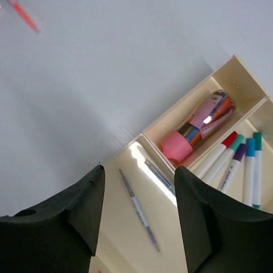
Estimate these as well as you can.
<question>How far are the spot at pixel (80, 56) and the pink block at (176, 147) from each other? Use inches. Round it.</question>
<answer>8 inches</answer>
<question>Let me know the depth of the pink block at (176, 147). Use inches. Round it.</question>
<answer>12 inches</answer>
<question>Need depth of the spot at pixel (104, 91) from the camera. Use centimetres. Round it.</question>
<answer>35 centimetres</answer>
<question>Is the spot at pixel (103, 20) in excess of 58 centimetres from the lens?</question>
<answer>no</answer>
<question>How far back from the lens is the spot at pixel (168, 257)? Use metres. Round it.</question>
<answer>0.33 metres</answer>
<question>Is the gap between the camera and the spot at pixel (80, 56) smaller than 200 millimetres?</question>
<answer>no</answer>
